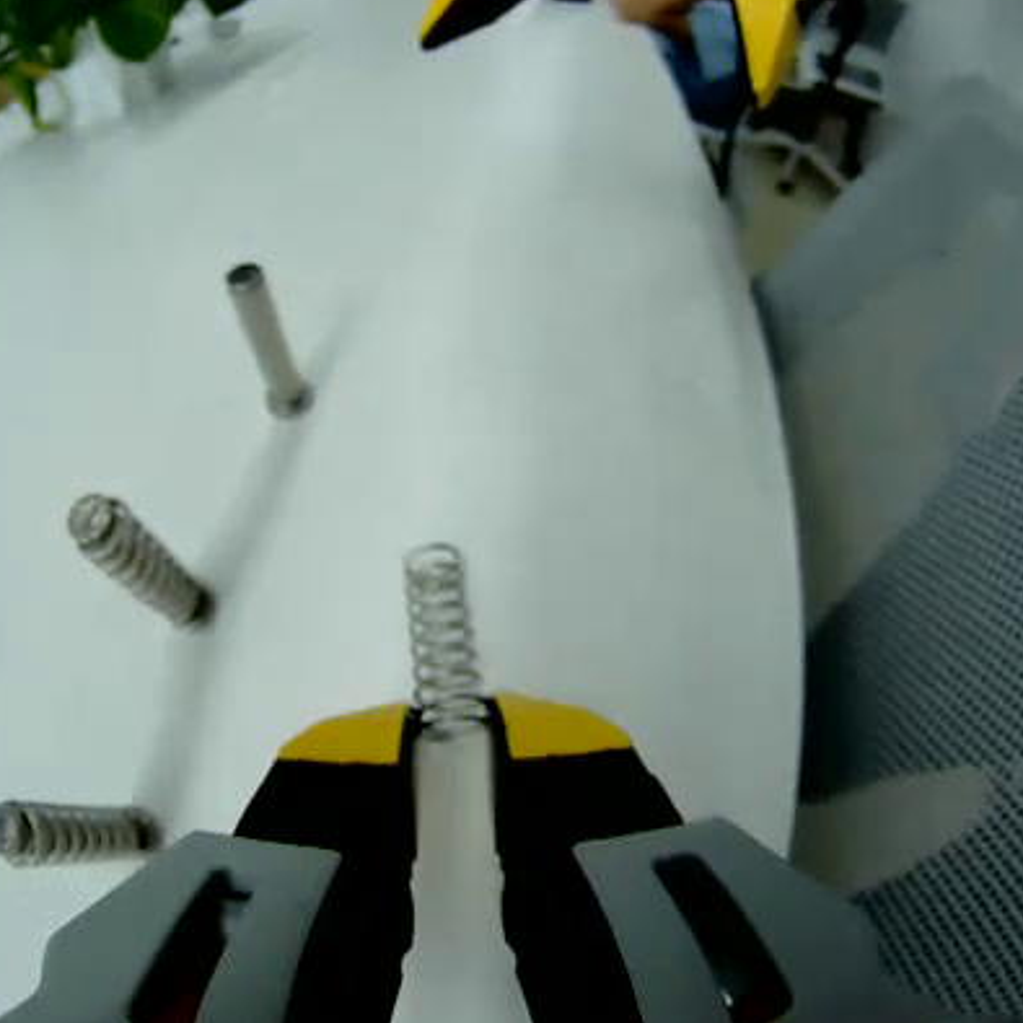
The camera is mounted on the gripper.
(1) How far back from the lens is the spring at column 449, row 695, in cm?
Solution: 13 centimeters
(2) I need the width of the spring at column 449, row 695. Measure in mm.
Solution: 16 millimeters
